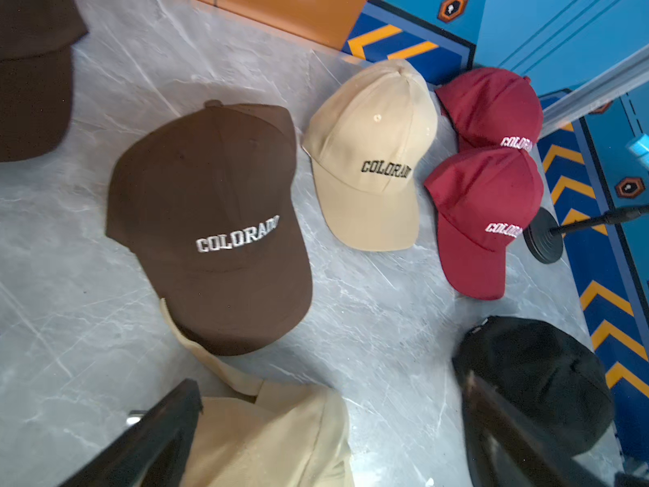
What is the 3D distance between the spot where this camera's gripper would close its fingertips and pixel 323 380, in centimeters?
24.3

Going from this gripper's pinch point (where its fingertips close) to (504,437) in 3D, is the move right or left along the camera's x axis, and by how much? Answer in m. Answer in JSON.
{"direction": "right", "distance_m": 0.048}

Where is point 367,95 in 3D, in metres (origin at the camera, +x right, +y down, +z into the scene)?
(0.053, -0.167, 0.325)

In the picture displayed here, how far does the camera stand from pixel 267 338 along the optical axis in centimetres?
27.4

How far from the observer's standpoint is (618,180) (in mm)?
584

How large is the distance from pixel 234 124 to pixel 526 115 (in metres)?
0.493

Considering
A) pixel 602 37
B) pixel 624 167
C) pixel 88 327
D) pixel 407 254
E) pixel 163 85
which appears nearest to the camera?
pixel 88 327

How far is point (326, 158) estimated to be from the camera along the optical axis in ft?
1.191

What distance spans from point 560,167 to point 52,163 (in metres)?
0.972

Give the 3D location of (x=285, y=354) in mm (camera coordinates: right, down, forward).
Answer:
(-43, 116, 308)

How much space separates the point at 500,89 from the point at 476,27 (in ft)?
0.350

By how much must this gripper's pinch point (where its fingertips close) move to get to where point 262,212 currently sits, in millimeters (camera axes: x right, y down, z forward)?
(-59, -75, 151)

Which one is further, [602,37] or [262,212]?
[602,37]

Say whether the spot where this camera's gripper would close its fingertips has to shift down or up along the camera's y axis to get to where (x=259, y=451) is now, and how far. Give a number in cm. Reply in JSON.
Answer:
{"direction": "down", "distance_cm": 7.8}

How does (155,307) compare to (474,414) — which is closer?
(474,414)

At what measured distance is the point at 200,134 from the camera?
222 mm

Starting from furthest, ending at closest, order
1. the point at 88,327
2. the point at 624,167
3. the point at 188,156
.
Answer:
the point at 624,167, the point at 88,327, the point at 188,156

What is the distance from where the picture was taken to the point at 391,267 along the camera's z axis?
15.45 inches

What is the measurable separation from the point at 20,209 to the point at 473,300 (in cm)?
56.2

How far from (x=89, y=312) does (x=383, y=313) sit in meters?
0.314

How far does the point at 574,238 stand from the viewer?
25.65 inches

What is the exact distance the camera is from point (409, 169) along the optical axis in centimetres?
37.1

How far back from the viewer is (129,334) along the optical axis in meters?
0.257

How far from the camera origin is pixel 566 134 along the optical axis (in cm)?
67.4

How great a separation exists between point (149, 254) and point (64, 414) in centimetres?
13.3

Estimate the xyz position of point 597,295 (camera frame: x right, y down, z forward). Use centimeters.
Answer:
(63.1, 11.2, 60.9)

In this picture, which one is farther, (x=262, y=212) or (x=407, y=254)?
(x=407, y=254)
